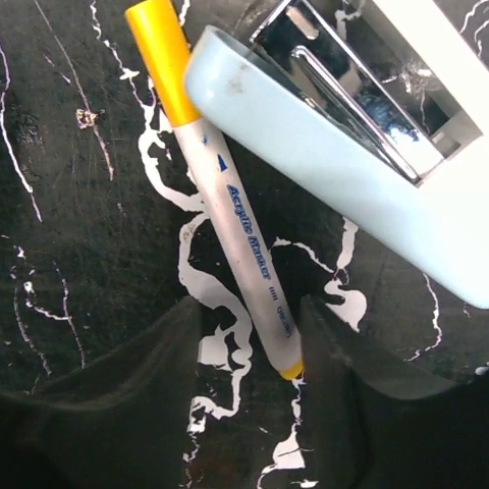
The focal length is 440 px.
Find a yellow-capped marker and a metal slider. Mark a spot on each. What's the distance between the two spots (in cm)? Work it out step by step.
Yellow-capped marker: at (161, 30), depth ≈ 10.7 cm
Metal slider: at (295, 40), depth ≈ 9.7 cm
Gap in the image plane ≈ 3.3 cm
Depth gap = 10.7 − 9.7 = 1.0 cm
Distance = √(gap in the image plane² + depth gap²) = √(3.3² + 1.0²) = 3.4 cm
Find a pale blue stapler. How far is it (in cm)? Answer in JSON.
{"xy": [457, 188], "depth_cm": 10.5}
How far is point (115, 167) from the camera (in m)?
0.135
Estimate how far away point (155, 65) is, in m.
0.110
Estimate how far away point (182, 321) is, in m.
0.115
